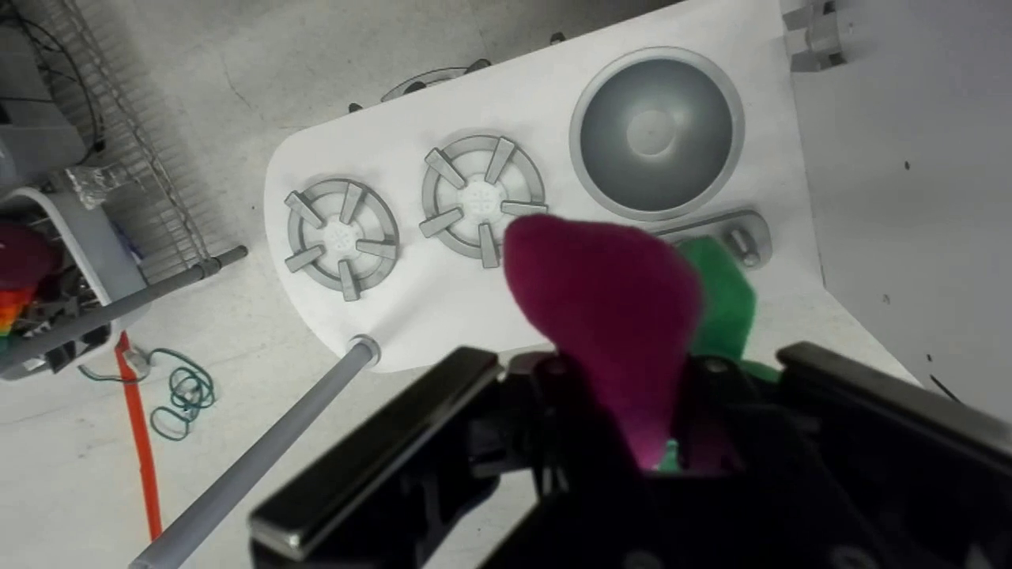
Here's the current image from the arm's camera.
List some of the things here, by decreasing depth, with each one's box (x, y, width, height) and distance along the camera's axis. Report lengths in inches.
orange strap: [115, 332, 47, 209], 56.0 in
green string: [78, 348, 138, 94], 53.2 in
metal wire rack: [0, 0, 246, 371], 43.8 in
white plastic bin: [0, 187, 146, 193], 39.8 in
gray metal pole: [0, 246, 248, 128], 38.3 in
white toy kitchen stove: [264, 0, 558, 372], 25.0 in
gray metal pole: [130, 336, 250, 233], 16.1 in

